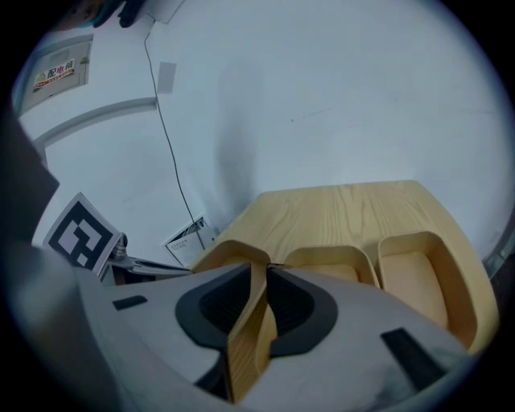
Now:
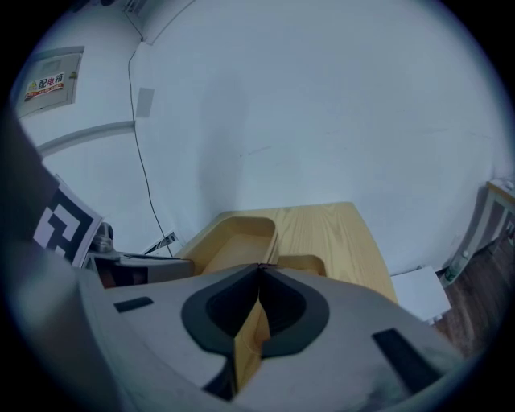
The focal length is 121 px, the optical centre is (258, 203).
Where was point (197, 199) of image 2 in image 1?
[233, 178]
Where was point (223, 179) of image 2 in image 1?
[269, 150]
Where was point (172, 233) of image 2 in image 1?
[201, 218]
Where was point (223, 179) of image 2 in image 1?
[269, 151]
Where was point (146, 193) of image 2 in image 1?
[173, 173]
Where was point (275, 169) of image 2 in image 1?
[340, 136]
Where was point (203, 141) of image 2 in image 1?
[243, 106]
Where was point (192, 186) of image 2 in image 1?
[227, 162]
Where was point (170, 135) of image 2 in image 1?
[201, 106]
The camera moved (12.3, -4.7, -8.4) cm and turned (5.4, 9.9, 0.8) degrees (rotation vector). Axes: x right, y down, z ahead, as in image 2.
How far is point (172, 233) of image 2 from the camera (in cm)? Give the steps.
Same point in image 1: (201, 218)
Lens distortion: too large to triangulate
Depth: about 76.3 cm
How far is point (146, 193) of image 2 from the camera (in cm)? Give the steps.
Same point in image 1: (173, 173)
Lens distortion: too large to triangulate
Depth: about 61.9 cm
